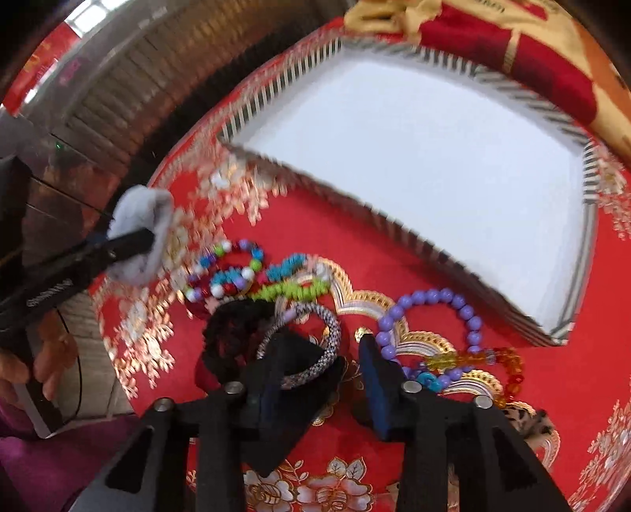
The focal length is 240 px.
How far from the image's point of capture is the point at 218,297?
164 mm

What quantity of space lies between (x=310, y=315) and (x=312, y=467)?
0.118 meters

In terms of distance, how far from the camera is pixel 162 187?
0.903ft

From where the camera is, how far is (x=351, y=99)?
207mm

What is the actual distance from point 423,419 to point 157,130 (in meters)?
0.544

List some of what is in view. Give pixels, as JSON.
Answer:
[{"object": "tray", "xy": [583, 256]}, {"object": "tablecloth", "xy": [565, 387]}, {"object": "speckled bracelet", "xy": [315, 347]}]

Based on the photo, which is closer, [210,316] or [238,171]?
[210,316]

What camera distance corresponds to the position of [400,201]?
0.166 meters

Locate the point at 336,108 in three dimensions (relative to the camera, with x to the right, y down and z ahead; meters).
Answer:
(0.020, -0.179, 0.209)

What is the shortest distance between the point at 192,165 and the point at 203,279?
0.179m

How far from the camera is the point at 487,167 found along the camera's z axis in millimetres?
150

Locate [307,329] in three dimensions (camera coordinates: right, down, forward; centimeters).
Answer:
(-0.7, 3.5, 16.8)

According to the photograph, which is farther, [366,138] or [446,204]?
[366,138]

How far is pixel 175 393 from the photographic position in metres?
0.191

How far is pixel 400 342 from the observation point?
0.479 feet

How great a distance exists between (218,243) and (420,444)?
214 mm

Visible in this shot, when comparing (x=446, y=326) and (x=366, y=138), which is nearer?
(x=446, y=326)

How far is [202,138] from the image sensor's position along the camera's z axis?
0.274 meters
